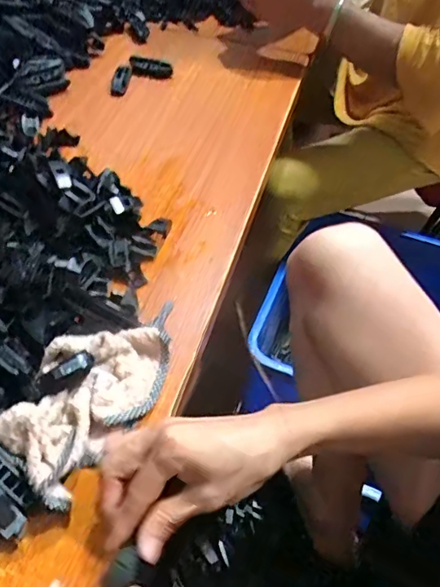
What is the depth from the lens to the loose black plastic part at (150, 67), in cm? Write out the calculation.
Edges: (129, 65), (173, 71)
True span across the view: about 6.6 cm
Span in pixels = sqrt((173 - 129)^2 + (71 - 65)^2) = 44 px
Focal length: about 470 px
Depth = focal length * true span / span in pixels = 470 * 6.6 / 44 = 70.5 cm
